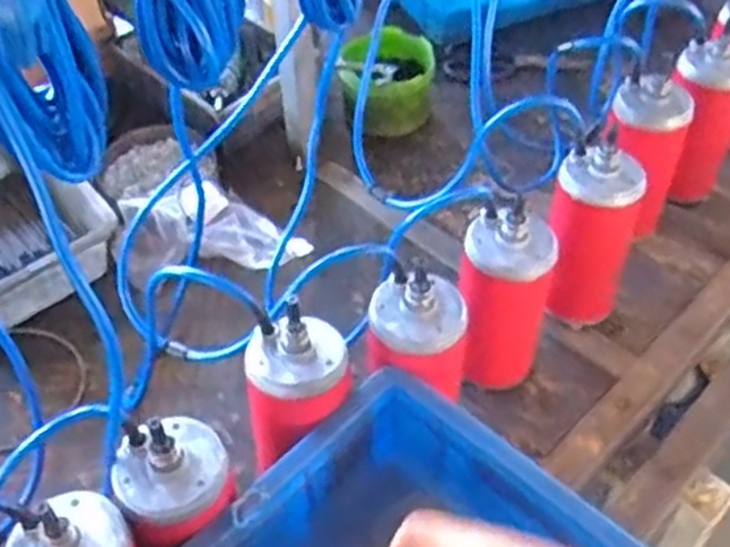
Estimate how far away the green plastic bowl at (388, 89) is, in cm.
103.7
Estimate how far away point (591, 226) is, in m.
0.75
